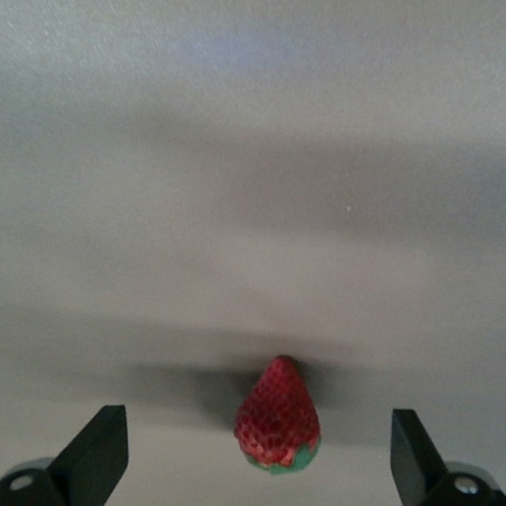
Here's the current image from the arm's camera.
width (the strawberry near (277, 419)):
3.0 cm
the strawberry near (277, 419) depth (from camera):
15.4 cm
